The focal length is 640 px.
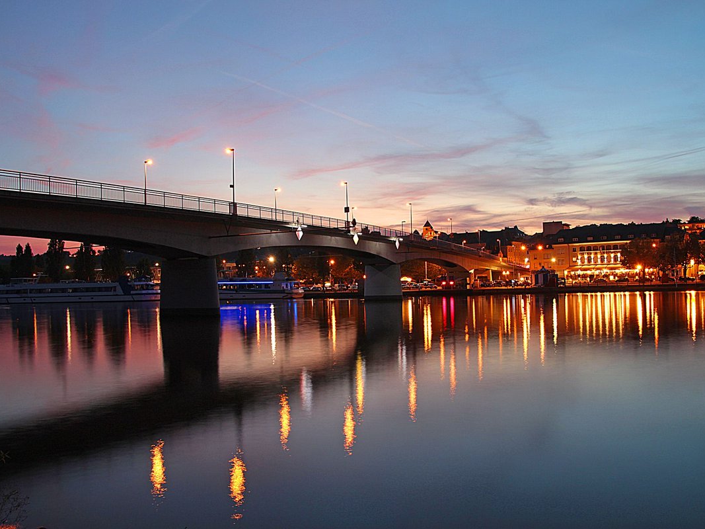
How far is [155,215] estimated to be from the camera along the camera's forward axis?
49.8m

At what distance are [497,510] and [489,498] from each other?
49 centimetres

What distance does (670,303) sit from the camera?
67.4m

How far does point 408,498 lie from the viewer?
34.2 ft

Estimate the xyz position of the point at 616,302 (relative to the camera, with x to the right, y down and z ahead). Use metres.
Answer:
(30.25, 4.37, 72.95)

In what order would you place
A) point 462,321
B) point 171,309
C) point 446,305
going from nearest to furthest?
point 462,321, point 171,309, point 446,305

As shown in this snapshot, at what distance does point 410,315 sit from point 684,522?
4968 cm

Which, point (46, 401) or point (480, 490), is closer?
point (480, 490)

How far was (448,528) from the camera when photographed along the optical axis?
9262 mm

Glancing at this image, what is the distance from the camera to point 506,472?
11622 millimetres

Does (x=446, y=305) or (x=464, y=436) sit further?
(x=446, y=305)

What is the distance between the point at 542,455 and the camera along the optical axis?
1264cm

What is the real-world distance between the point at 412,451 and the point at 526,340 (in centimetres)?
2188

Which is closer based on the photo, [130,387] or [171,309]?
[130,387]

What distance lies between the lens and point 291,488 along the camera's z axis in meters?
11.1

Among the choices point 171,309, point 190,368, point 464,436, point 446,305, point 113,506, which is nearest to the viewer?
point 113,506

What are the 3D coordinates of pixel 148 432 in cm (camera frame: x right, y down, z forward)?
(-488, 402, 1555)

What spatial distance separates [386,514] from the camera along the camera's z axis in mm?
9825

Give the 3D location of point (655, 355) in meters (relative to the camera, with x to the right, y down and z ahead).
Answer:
(12.53, 3.76, 26.28)

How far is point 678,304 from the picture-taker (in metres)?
64.6

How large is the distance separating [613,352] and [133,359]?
2214 centimetres

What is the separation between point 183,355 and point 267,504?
2245cm

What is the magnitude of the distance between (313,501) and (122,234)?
41.9 m
